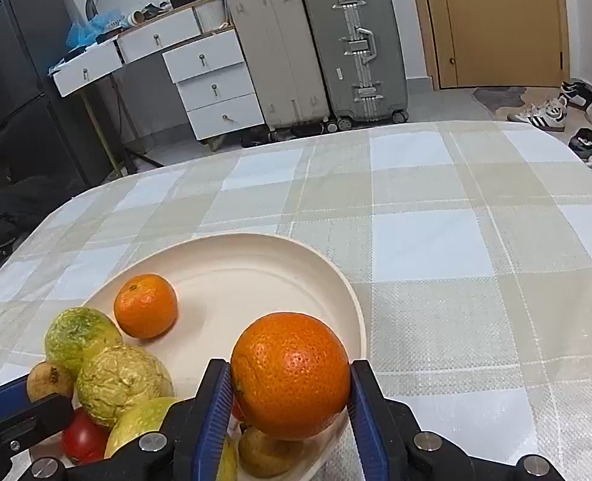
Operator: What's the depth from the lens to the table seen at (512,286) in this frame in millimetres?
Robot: 188 mm.
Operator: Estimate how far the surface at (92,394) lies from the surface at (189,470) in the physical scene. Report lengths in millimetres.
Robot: 104 mm.
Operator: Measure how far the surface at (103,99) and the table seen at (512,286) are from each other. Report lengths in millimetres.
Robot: 2229 mm.
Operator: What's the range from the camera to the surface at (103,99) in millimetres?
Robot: 1840 mm.
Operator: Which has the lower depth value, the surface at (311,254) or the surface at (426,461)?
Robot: The surface at (426,461).
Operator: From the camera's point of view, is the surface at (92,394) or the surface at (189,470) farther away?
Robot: The surface at (92,394).
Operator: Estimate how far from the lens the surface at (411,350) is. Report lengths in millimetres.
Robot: 174 mm.
